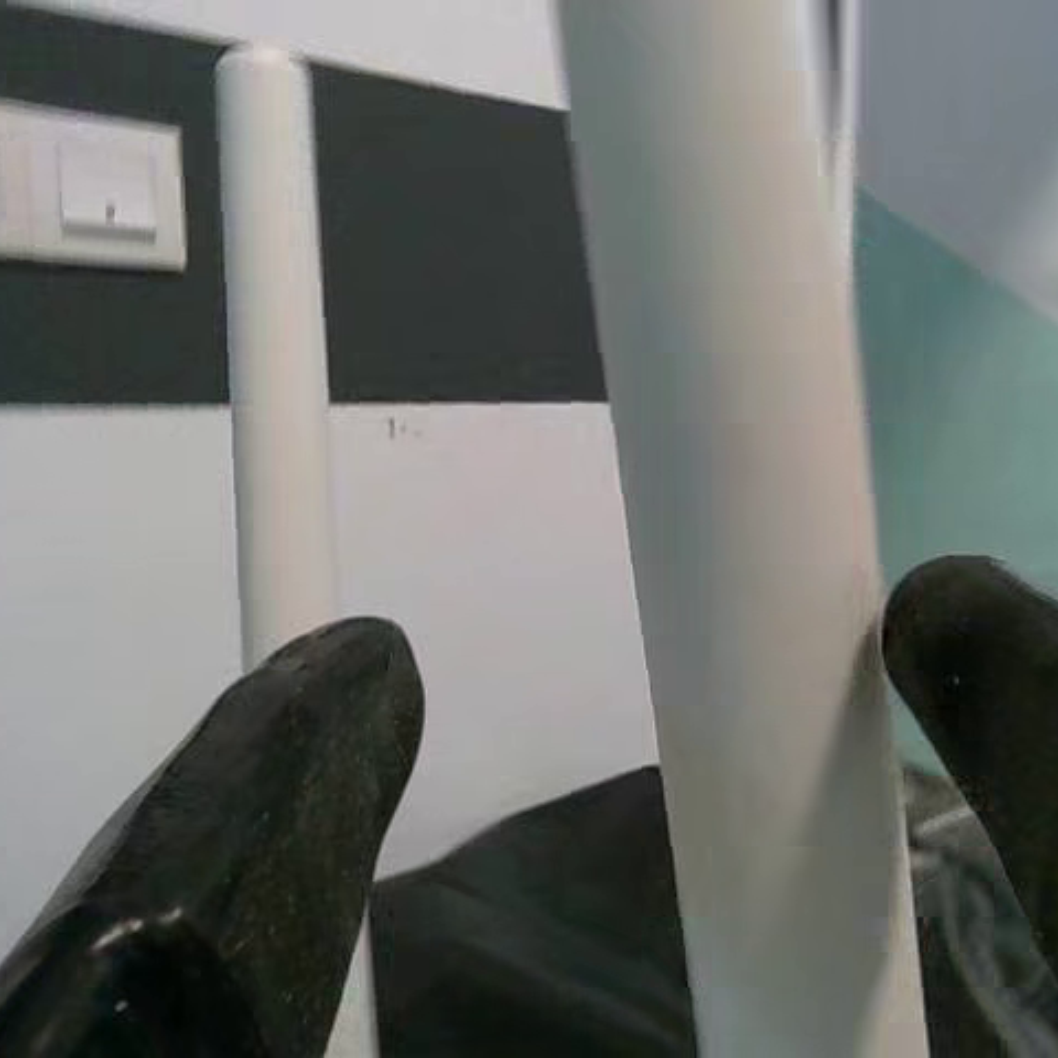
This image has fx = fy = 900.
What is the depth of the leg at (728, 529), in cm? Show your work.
Physical size: about 2.7 cm
Opposite edges: (630, 539), (871, 515)
Size in pixels = sqrt((871 - 630)^2 + (539 - 515)^2) = 242 px
Depth = focal length * physical size / size in pixels = 900 * 2.7 / 242 = 10.0 cm
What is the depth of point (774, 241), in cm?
9.3
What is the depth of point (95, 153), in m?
0.48
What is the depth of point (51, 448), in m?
0.47
